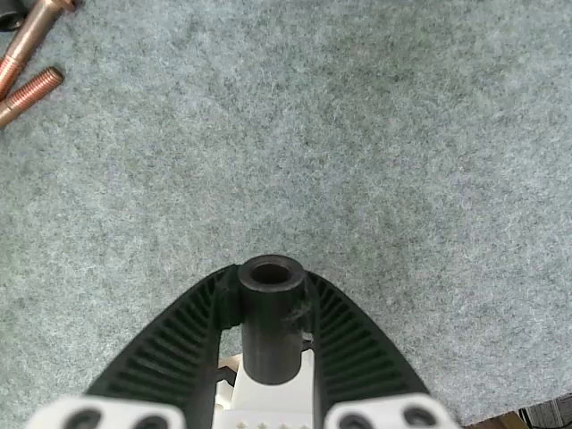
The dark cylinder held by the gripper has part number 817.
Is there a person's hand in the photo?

No, there's no hand in view.

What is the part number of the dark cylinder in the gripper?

The dark cylinder's part number is 817.

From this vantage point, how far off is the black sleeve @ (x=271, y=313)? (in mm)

117mm.

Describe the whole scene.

A gripper with black ribbed fingers holds a dark, hollow cylinder above a mottled gray, felt-like surface. Copper-colored threaded parts lie in the top left corner, next to part of a black object. The middle of the surface is mostly empty.

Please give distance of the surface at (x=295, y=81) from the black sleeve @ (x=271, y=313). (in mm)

139mm.

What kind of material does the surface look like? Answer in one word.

Felt

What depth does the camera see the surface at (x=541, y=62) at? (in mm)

212mm.

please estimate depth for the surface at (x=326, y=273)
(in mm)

235mm.

